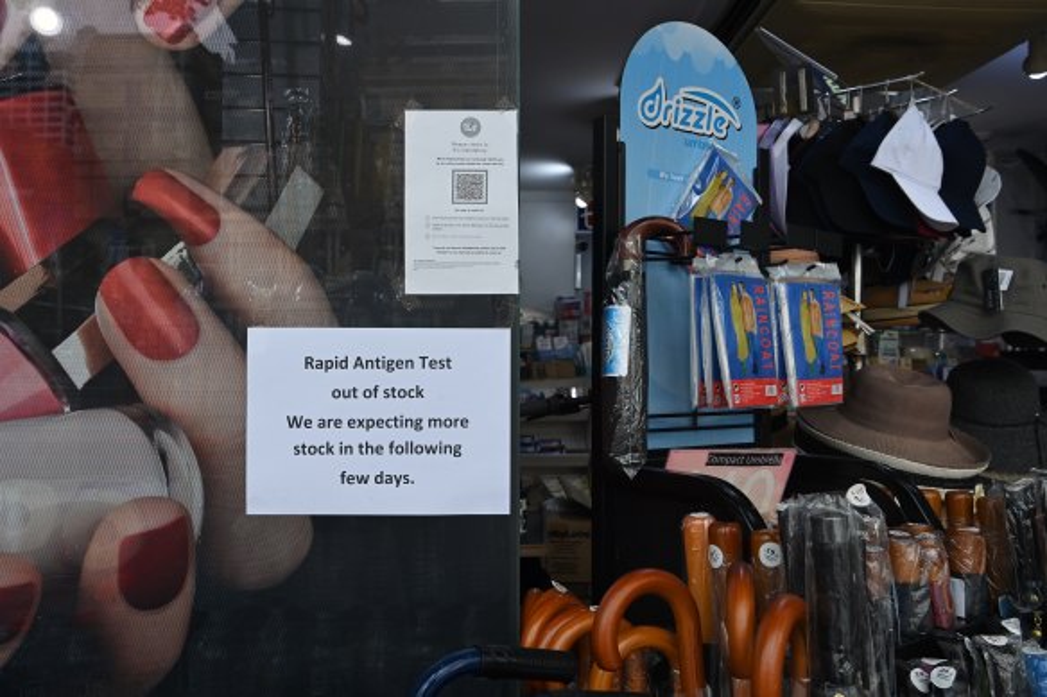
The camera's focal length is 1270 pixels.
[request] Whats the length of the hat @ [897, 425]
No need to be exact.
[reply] 1 foot.
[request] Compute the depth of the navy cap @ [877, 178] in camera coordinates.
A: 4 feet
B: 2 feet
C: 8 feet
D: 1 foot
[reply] C
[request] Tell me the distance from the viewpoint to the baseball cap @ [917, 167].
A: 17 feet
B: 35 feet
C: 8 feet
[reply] C
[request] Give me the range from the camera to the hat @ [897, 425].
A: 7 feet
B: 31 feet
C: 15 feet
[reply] A
